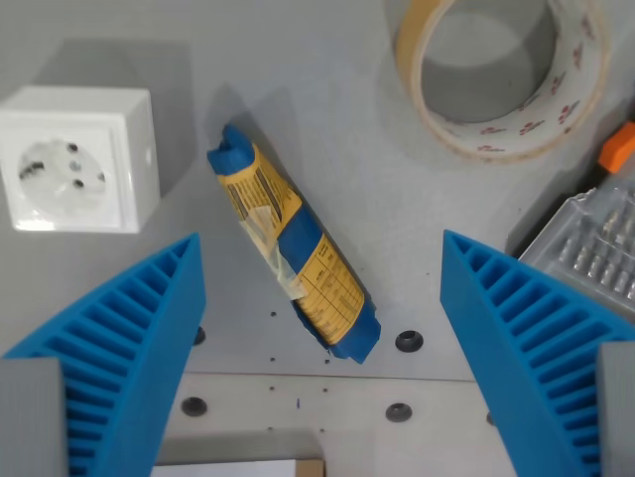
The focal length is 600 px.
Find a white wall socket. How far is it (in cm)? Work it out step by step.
Position in the image: (77, 149)
Edges: (79, 87), (79, 231)
Apparent span = 231 - 87 = 144 px
Actual span: about 7.2 cm
Distance from the camera = focal length * actual span / apparent span = 600 * 7.2 / 144 = 30.0 cm
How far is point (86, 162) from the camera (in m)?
0.29
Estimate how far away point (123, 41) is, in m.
0.30
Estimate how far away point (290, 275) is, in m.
0.32
